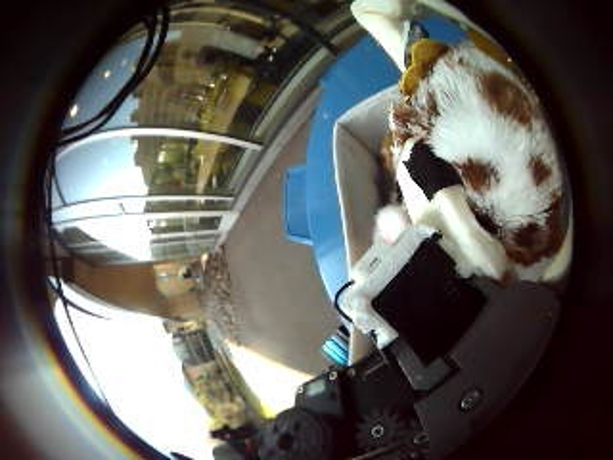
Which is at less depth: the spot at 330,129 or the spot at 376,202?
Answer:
the spot at 376,202
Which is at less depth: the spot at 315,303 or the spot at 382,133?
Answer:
the spot at 382,133
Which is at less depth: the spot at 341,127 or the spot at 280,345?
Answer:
the spot at 341,127
